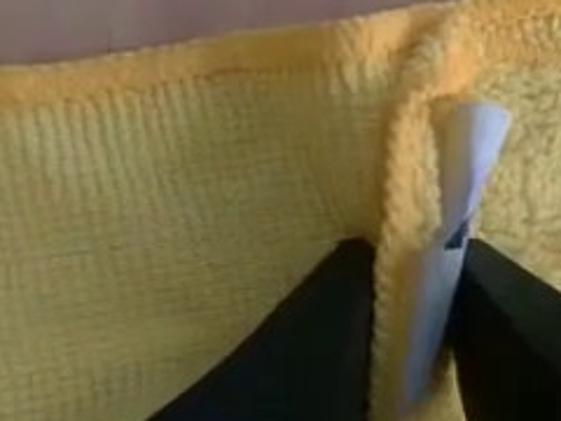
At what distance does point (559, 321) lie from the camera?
0.077 meters

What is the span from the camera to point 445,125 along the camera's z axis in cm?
10.4

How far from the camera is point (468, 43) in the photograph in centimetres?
10.8

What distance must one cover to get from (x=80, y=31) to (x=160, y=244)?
31 mm

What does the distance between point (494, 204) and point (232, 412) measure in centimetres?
6.2

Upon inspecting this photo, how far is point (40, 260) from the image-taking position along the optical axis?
0.346 ft

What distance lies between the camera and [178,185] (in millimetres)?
107

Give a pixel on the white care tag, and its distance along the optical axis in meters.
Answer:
[466, 164], 0.102 meters

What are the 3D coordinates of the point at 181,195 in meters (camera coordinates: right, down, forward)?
(-0.014, -0.002, 0.107)

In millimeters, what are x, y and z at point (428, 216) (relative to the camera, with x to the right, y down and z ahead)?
(20, 1, 103)

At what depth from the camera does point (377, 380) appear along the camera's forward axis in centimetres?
10.3

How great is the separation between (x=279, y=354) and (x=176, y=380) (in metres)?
0.040

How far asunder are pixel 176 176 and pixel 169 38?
19 millimetres

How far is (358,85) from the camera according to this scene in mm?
106

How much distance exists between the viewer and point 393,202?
0.339 feet
